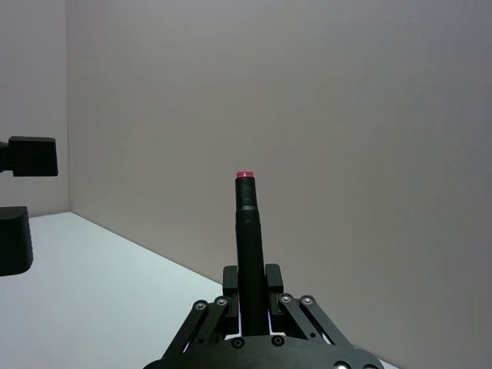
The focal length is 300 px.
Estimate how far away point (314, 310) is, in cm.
13.1
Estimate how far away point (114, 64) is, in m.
0.642
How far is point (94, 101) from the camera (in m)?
0.697
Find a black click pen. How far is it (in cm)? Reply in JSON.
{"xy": [254, 304], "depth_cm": 14.3}
